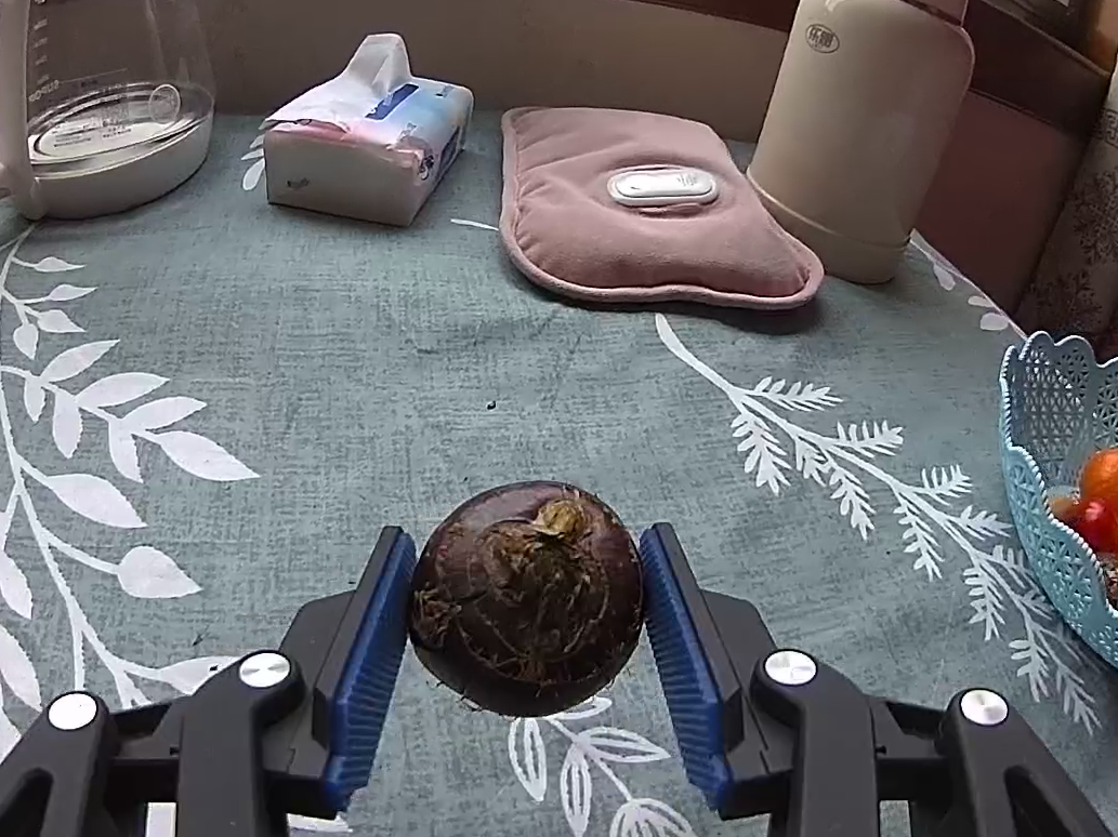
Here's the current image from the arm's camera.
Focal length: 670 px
Question: Treated as a south-up map, would the tissue pack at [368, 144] lie to the south of the dark brown round fruit at [524, 616]?
(A) no
(B) yes
Answer: B

Question: Which border of the frame, left or right, lies nearest the tissue pack?
(A) left
(B) right
Answer: A

